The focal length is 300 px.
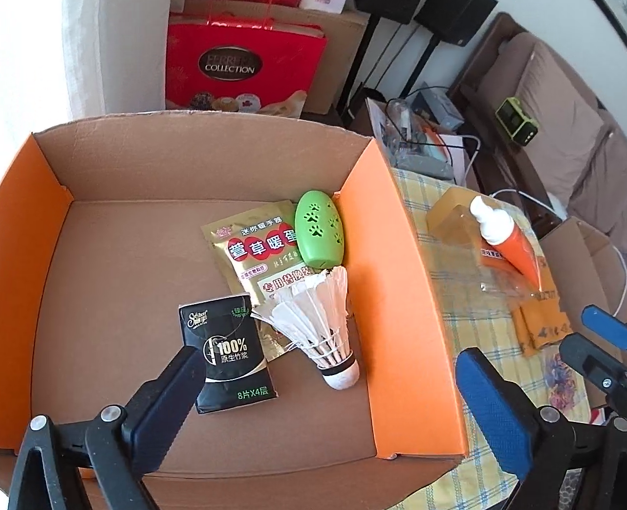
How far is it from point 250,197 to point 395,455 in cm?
24.6

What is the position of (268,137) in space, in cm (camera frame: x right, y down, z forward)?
(-3.6, -9.2, 22.3)

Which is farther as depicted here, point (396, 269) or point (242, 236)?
point (242, 236)

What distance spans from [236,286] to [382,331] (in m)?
0.116

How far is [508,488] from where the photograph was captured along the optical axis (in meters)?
0.182

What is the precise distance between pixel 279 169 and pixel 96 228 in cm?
17.8

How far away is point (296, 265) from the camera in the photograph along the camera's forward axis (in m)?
0.248

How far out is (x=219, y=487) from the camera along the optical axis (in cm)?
14.2

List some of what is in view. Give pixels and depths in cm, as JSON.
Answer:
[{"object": "white shuttlecock", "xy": [328, 325], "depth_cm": 18.3}, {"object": "orange-walled cardboard box", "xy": [396, 291], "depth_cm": 19.2}, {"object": "green oval case", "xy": [319, 230], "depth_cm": 24.5}, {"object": "gold packet", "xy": [254, 252], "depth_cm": 24.4}, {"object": "black tissue pack", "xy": [227, 349], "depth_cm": 17.9}]

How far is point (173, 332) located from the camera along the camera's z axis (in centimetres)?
20.1

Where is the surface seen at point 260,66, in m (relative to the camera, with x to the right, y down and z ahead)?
(-0.101, -0.346, 0.472)

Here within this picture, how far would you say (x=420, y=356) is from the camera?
0.536ft

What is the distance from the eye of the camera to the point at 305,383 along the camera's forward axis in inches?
8.15

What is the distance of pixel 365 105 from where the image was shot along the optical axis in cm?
68.4

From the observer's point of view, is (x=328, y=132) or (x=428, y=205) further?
(x=428, y=205)

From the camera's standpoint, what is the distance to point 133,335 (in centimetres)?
19.1

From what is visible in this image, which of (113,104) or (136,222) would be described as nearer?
(136,222)

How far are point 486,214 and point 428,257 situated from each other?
3.60 inches
